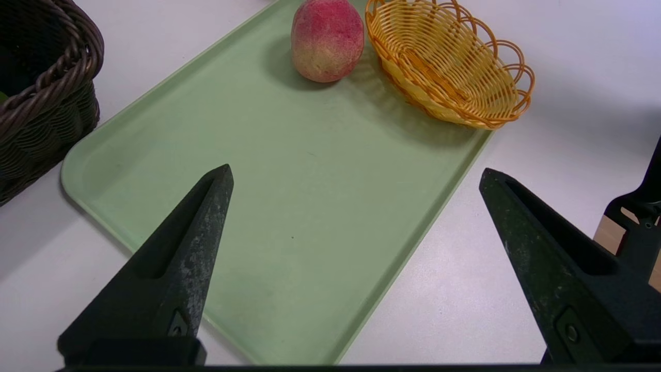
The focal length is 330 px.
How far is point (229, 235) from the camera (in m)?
0.272
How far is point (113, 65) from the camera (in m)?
0.313
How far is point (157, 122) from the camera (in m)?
0.297
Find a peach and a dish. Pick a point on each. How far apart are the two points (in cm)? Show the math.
Peach: pixel (326, 40), depth ≈ 28.5 cm
Dish: pixel (450, 66), depth ≈ 35.6 cm
Offset in the image plane ≈ 13.2 cm
Depth offset = 35.6 - 28.5 = 7.1 cm
Distance = sqrt(offset in the image plane^2 + depth offset^2) = sqrt(13.2^2 + 7.1^2) = 15.0 cm
